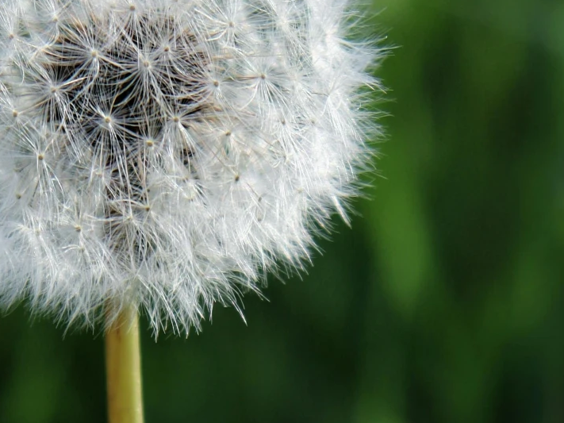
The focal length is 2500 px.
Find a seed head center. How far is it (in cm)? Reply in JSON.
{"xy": [125, 84], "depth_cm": 20.8}
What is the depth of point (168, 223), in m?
0.202
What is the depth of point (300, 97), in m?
0.210
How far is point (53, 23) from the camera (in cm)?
20.8
